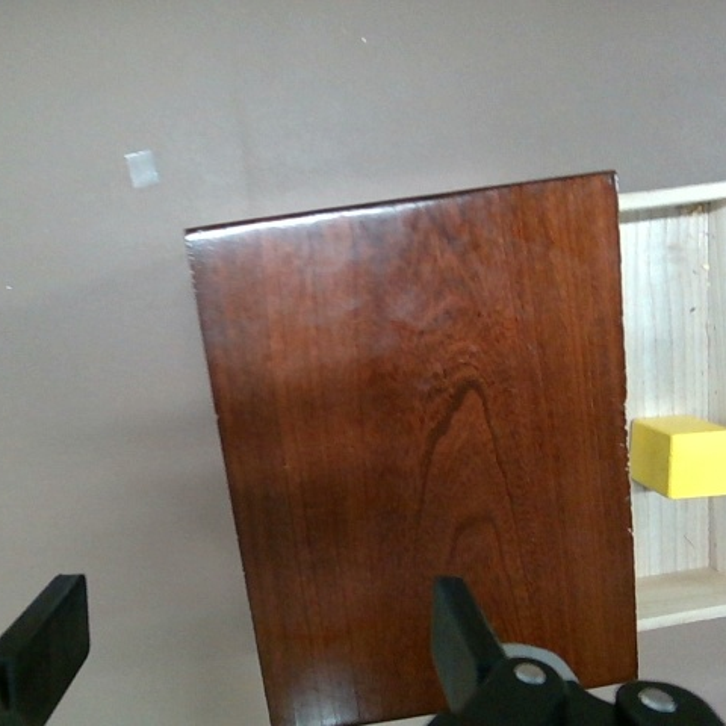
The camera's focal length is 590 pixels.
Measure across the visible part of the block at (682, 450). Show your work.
True size ≈ 6.4 cm
Edge pixels: (682, 416), (682, 498)
Size in pixels = 498 − 416 = 82 px
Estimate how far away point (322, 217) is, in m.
0.343
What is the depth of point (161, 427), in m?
0.575
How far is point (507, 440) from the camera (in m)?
0.370
